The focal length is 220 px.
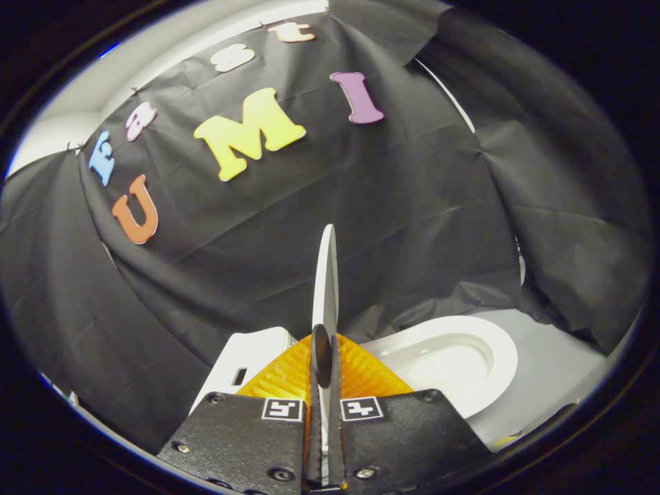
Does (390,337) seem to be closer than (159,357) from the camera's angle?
Yes

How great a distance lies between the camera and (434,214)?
3.136ft

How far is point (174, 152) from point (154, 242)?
19.99 inches

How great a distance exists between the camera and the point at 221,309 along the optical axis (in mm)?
1025

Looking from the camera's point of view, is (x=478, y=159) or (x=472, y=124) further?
(x=478, y=159)

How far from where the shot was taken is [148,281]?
2.948 ft

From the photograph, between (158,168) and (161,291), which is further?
(161,291)

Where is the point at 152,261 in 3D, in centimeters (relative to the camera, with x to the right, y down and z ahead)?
(-91.3, 7.9, 86.9)

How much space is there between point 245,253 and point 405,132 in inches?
37.14

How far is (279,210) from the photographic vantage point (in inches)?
34.59

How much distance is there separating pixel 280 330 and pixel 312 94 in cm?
99.4

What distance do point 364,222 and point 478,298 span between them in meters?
0.766

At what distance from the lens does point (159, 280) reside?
2.986 ft

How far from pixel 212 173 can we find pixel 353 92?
2.351 ft

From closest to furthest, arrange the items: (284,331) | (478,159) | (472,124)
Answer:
1. (284,331)
2. (472,124)
3. (478,159)

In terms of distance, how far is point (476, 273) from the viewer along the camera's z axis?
0.960 m

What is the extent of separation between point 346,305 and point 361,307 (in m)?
0.082

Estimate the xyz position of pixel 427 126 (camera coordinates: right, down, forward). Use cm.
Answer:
(42.8, -60.9, 76.1)

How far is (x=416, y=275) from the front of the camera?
3.555 feet

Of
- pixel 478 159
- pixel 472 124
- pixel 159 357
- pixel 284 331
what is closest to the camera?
pixel 284 331

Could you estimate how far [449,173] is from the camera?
842mm

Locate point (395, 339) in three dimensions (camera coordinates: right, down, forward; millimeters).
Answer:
(174, 278, 518)

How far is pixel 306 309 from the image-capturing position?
1077mm
